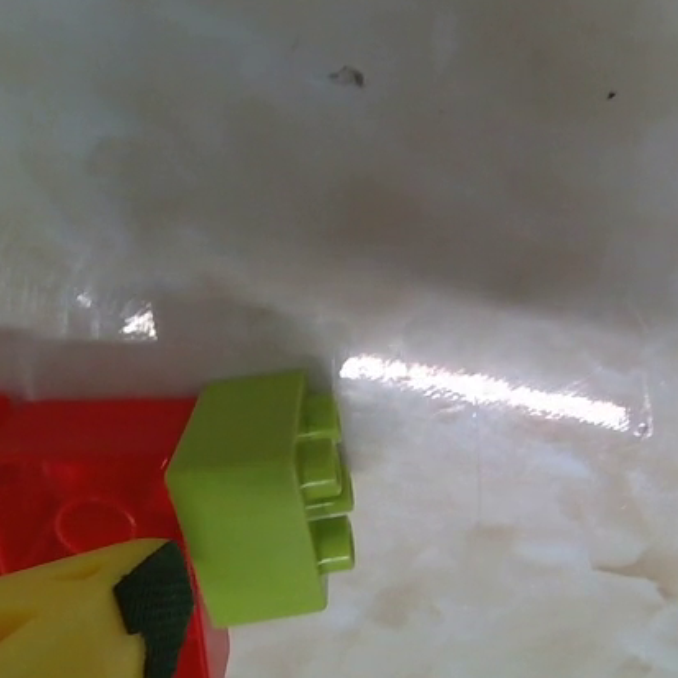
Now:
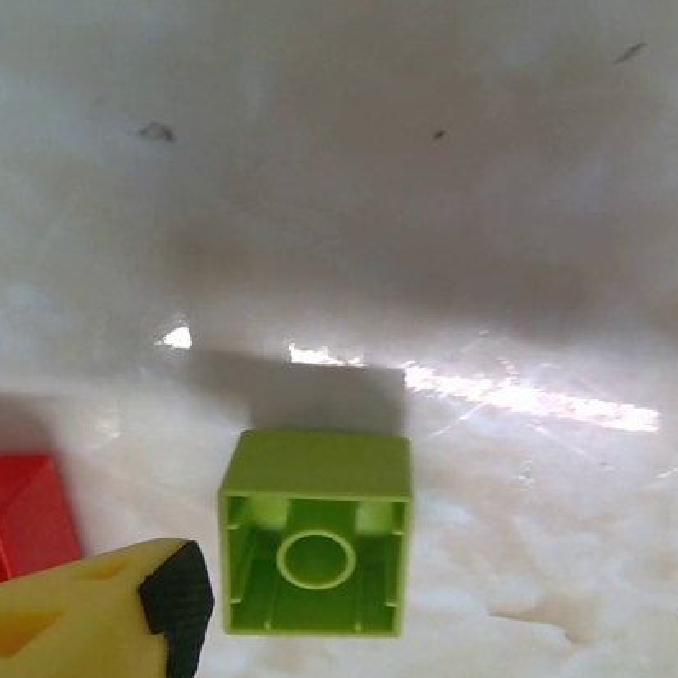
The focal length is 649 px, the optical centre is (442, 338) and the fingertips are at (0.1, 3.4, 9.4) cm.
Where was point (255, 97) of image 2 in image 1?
[446, 48]
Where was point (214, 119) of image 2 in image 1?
[404, 67]
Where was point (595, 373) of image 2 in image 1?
out of view
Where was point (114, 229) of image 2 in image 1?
[290, 172]
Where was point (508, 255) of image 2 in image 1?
[656, 215]
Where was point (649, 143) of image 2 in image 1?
out of view
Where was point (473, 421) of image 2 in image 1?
[604, 375]
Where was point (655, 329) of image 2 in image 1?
out of view
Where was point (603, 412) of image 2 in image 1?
out of view
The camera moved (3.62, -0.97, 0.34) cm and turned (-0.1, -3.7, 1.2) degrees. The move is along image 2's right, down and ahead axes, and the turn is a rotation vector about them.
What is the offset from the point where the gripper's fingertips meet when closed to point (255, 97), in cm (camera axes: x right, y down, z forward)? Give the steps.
In image 1: (446, 48)
Lens distortion: small
Corrected for the turn = (446, 48) rotated by (0.1, 3.7, -1.2) degrees = (482, 46)
Shift in x = 482 − 255 = 227 px
Pixels from centre = 482 − 442 = 40 px
Depth = (focal length × move right − pixels from centre × move ahead) ÷ shift = (649 × 3.62 − 40 × 0.34) ÷ 227 = (2349.38 − 13.6) ÷ 227 = 2335.78 ÷ 227 = 10.3 cm
Right of the camera = (x − centre x) × depth ÷ focal length = (255 − 442) × 10.3 ÷ 649 = -3.0 cm
Down from the camera = (y − centre y) × depth ÷ focal length = (97 − 338) × 10.3 ÷ 649 = -3.8 cm
Offset = (right, down, depth) − fingertips = (-3.0, -3.8, 10.3) − (0.1, 3.4, 9.4) = (-3.1, -7.2, 0.9) cm
Between the fingers? no
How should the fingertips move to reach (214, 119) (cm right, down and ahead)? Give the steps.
In image 1: (404, 67)
Lens distortion: small
Corrected for the turn = (404, 67) rotated by (0.1, 3.7, -1.2) degrees = (440, 67)
Shift in x = 440 − 214 = 226 px
Pixels from centre = 440 − 442 = -2 px
Depth = (focal length × move right − pixels from centre × move ahead) ÷ shift = (649 × 3.62 − (-2) × 0.34) ÷ 226 = (2349.38 − (-0.68)) ÷ 226 = 2350.06 ÷ 226 = 10.4 cm
Right of the camera = (x − centre x) × depth ÷ focal length = (214 − 442) × 10.4 ÷ 649 = -3.7 cm
Down from the camera = (y − centre y) × depth ÷ focal length = (119 − 338) × 10.4 ÷ 649 = -3.5 cm
Offset = (right, down, depth) − fingertips = (-3.7, -3.5, 10.4) − (0.1, 3.4, 9.4) = (-3.8, -6.9, 1.0) cm
Between the fingers? no
